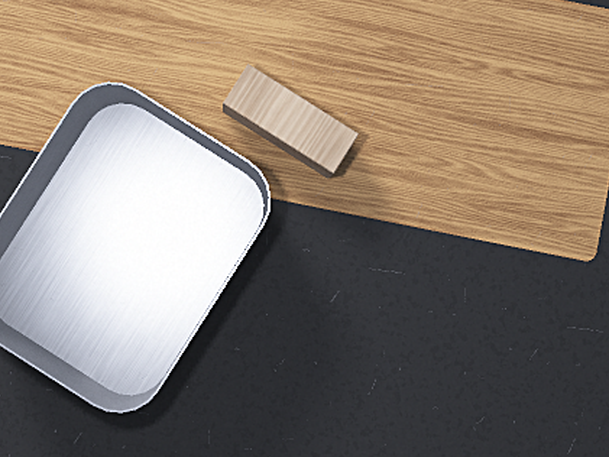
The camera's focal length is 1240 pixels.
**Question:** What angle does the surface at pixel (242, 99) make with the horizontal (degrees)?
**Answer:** 0 deg

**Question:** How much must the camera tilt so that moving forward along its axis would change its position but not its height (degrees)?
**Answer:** 86 deg

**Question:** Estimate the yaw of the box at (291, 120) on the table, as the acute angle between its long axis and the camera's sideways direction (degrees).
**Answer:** 32 deg

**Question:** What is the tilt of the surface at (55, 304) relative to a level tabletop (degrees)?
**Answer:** 0 deg

